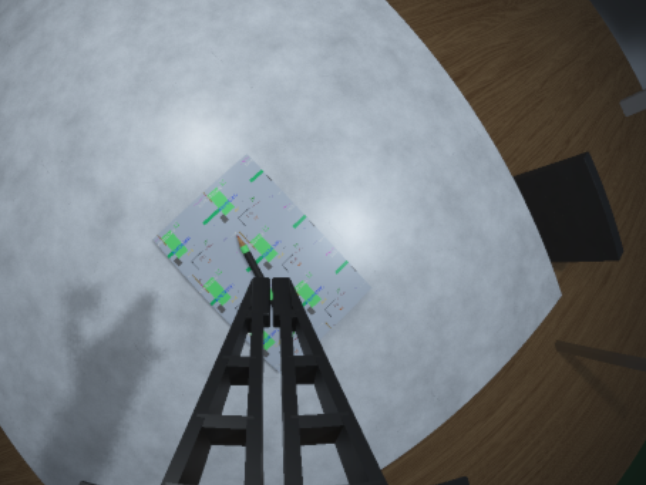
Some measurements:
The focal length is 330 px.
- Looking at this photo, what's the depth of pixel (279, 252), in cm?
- about 36.0 cm
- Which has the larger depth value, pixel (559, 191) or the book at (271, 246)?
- pixel (559, 191)
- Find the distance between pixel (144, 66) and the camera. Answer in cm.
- about 34.0 cm
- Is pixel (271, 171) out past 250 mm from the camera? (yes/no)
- yes
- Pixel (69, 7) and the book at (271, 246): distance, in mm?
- about 511 mm
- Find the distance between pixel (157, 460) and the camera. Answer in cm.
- about 32.4 cm
